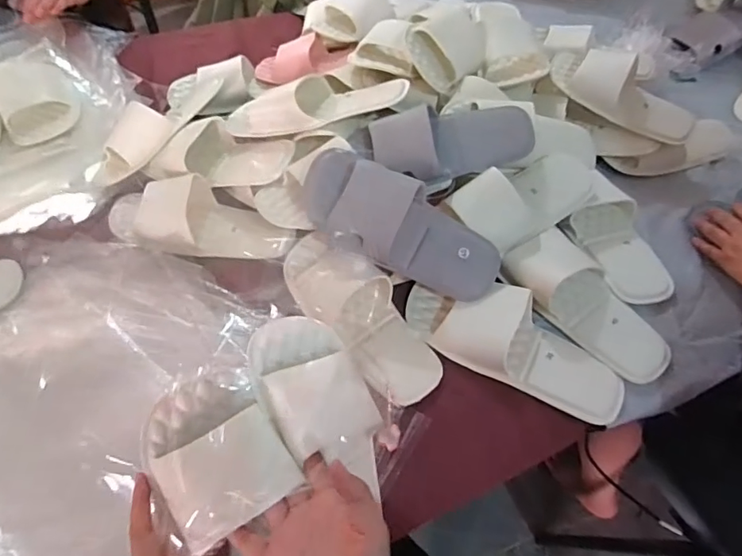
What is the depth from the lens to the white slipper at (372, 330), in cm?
61.5
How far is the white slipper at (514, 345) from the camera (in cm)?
60.2
